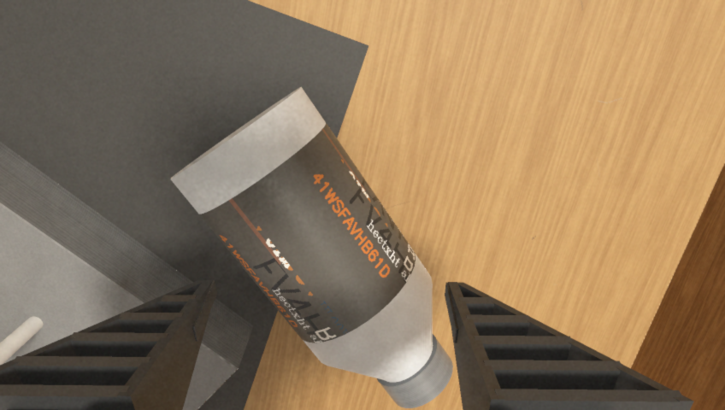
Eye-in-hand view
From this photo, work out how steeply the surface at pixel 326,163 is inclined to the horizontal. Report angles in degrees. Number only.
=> 56
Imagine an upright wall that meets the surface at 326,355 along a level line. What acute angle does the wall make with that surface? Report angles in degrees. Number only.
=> 51
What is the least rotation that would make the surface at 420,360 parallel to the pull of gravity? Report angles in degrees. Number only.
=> 48
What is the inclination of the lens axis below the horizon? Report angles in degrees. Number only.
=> 71
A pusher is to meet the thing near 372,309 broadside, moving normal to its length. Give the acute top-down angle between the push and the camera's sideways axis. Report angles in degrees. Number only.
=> 33
